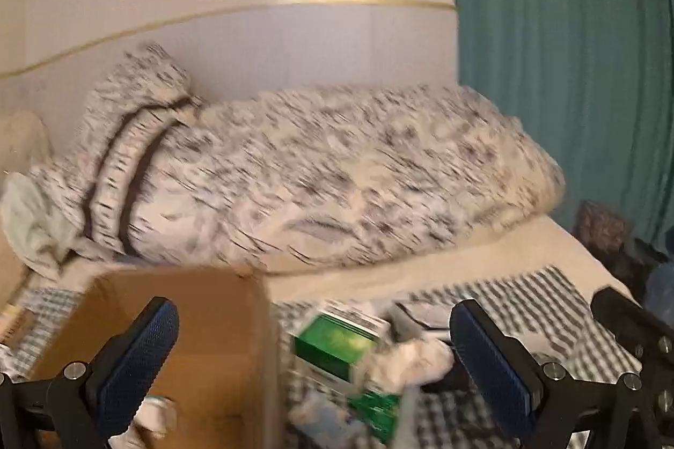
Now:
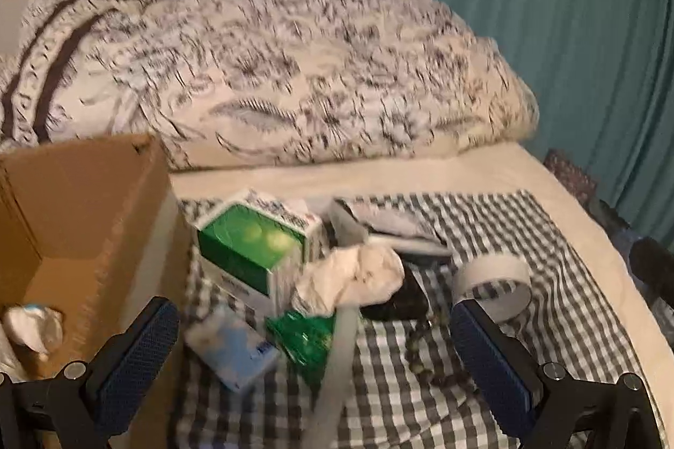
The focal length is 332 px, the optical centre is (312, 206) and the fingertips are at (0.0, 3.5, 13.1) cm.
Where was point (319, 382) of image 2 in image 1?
[391, 441]
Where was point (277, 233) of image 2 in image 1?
[355, 336]
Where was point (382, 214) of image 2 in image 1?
[433, 310]
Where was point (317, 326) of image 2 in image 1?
[389, 402]
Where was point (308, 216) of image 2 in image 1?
[376, 320]
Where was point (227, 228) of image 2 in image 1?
[317, 335]
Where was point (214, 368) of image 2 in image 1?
[311, 436]
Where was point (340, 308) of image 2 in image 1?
[406, 387]
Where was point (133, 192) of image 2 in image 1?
[257, 323]
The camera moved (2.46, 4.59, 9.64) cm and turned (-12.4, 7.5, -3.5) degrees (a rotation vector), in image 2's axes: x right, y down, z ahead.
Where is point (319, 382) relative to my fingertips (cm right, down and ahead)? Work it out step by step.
In image 1: (391, 441)
Lens distortion: too large to triangulate
Estimated depth ~ 24.5 cm
Right of the camera ~ 0.6 cm
Down from the camera ~ 14.4 cm
Offset = (right, down, depth) - fingertips = (0.6, 14.4, 24.5) - (0.0, 3.5, 13.1) = (0.6, 10.9, 11.4) cm
Would closing now pinch that exact spot? no
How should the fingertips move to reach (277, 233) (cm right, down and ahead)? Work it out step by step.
In image 1: (355, 336)
Lens distortion: too large to triangulate
Estimated depth ~ 27.9 cm
Right of the camera = (x - centre x) * depth / focal length = (277 - 312) * 27.9 / 332 = -2.9 cm
Down from the camera = (y - centre y) * depth / focal length = (233 - 206) * 27.9 / 332 = 2.3 cm
Offset = (right, down, depth) - fingertips = (-2.9, 2.3, 27.9) - (0.0, 3.5, 13.1) = (-2.9, -1.2, 14.8) cm
Would closing now pinch that exact spot? no
